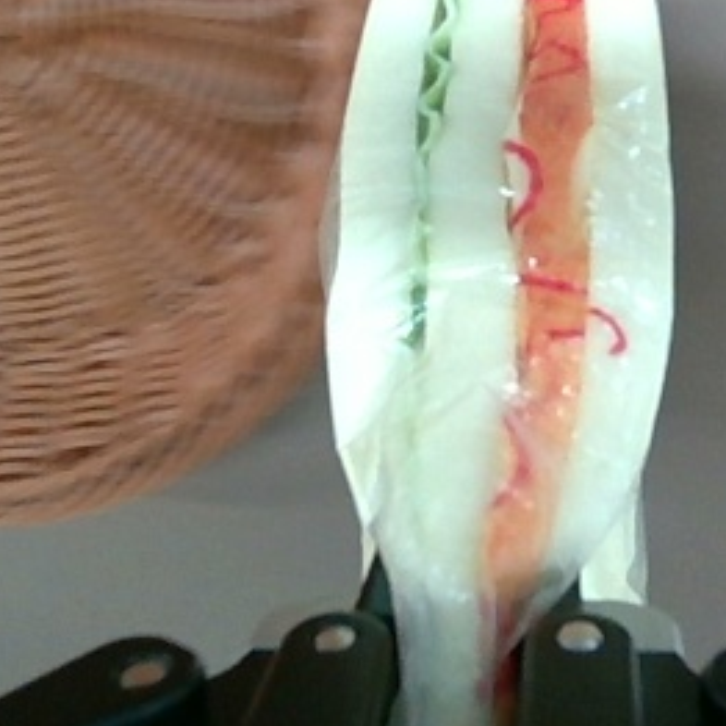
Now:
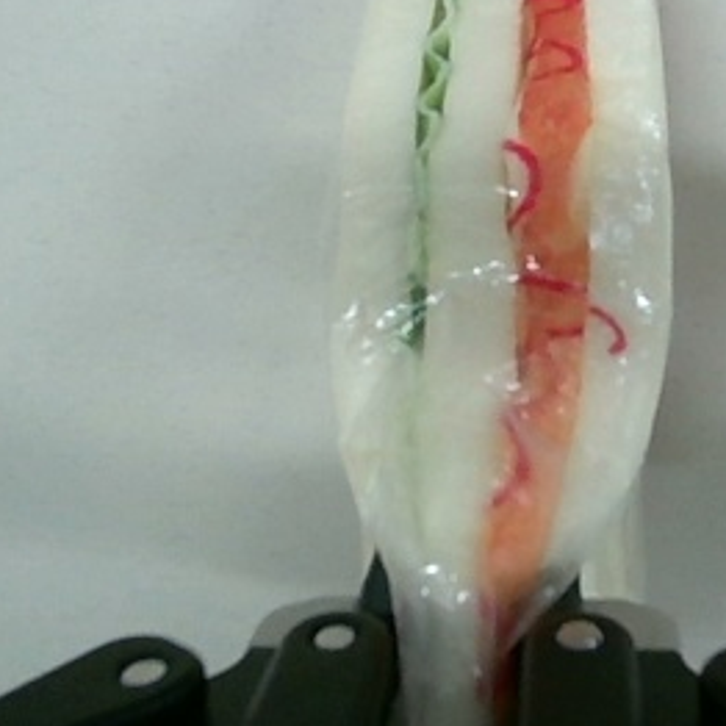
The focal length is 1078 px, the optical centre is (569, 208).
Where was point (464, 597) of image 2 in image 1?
moved
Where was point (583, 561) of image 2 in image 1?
moved
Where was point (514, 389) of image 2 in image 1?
moved
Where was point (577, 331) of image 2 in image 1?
moved
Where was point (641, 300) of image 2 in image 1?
moved
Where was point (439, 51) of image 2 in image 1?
moved
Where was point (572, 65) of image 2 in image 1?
moved
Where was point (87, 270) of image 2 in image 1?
out of view
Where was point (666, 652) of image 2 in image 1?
on the gripper
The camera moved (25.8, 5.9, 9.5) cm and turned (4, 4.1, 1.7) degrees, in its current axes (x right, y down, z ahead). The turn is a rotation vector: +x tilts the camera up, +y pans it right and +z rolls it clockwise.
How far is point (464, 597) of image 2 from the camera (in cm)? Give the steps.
Match in image 1: it moved, so can't triangulate
Depth by eye ≈ 12.8 cm
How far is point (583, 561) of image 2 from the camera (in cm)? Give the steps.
Match in image 1: it moved, so can't triangulate
Depth by eye ≈ 13.2 cm
